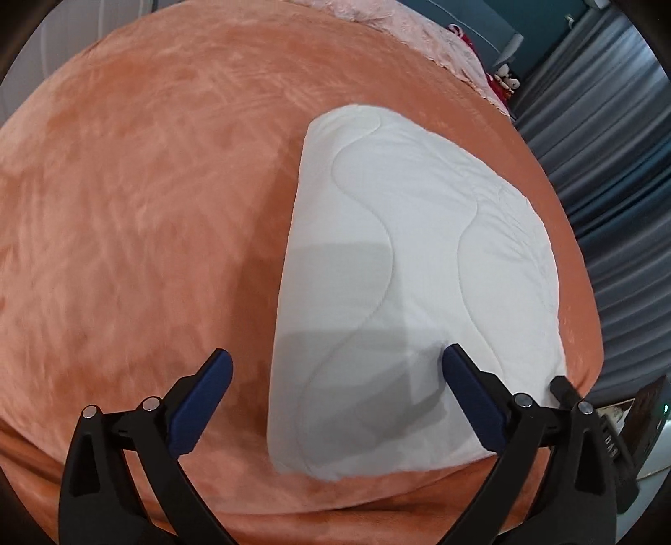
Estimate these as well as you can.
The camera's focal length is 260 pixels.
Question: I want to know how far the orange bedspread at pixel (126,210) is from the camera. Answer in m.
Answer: It's roughly 0.148 metres from the lens.

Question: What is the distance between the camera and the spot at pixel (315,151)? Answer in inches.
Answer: 7.2 inches from the camera.

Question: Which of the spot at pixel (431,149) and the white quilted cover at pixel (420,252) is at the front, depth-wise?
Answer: The white quilted cover at pixel (420,252) is the nearer one.

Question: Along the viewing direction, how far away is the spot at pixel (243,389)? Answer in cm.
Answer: I'd say 14.0 centimetres.

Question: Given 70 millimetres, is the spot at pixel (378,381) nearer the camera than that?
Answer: no

